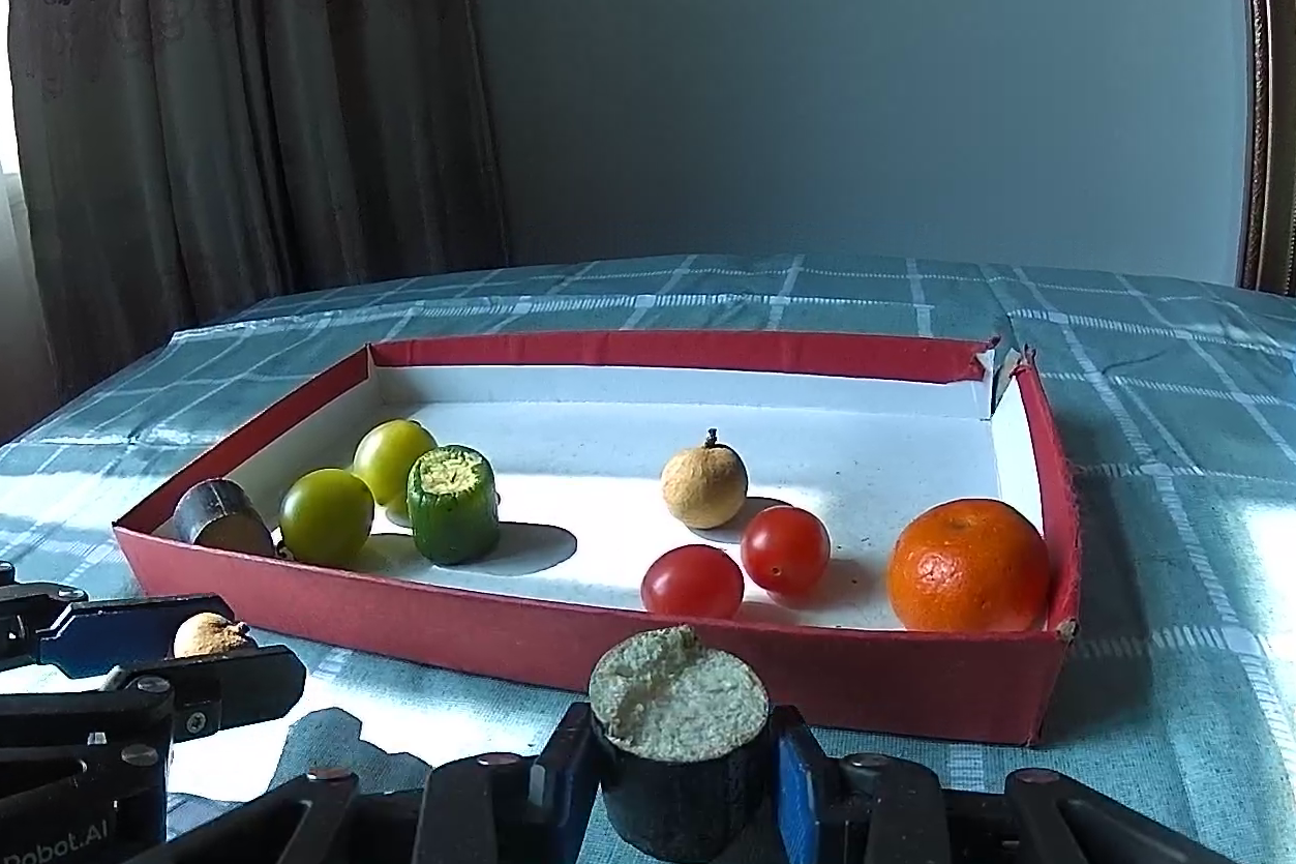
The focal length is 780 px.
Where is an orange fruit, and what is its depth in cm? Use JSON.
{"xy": [968, 564], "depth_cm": 18.1}
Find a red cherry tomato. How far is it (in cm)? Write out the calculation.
Location: (784, 545)
Edges: (745, 530), (825, 569)
Size in pixels = √((825 - 745)² + (569 - 530)²) = 89 px
True size ≈ 2.6 cm
Distance from the camera = focal length × true size / size in pixels = 780 × 2.6 / 89 = 22.8 cm
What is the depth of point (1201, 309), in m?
0.463
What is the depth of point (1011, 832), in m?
0.081
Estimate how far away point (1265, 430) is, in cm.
29.9
